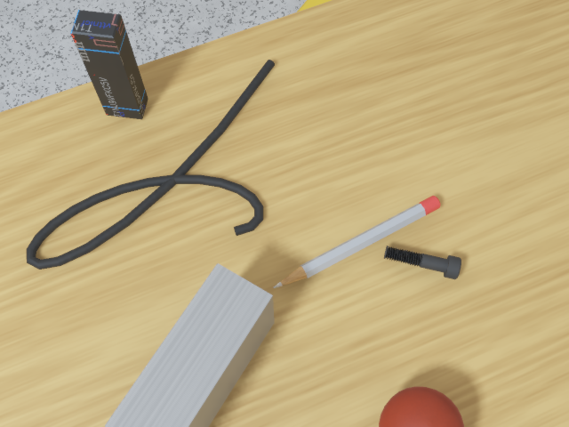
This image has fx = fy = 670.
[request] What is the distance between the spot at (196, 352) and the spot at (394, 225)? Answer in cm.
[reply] 13.5
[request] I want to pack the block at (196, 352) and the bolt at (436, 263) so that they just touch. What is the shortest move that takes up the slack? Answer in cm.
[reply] 6.9
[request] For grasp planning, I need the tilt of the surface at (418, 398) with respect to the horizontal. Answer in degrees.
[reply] 39
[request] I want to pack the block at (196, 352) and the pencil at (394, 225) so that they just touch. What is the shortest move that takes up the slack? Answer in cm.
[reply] 1.5
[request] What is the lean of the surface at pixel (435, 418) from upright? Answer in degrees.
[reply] 79
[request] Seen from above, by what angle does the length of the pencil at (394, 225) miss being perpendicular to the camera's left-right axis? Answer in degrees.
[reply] 61
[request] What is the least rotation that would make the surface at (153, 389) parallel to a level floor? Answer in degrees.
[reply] 0
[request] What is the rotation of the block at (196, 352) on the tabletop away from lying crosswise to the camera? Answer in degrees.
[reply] 59
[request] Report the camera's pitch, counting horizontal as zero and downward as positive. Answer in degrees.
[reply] 65
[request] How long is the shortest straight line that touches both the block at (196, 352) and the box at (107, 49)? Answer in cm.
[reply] 12.4
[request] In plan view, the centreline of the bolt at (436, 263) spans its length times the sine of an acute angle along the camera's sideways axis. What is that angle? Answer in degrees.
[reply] 76
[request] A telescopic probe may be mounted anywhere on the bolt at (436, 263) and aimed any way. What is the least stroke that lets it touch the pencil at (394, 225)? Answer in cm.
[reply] 0.6
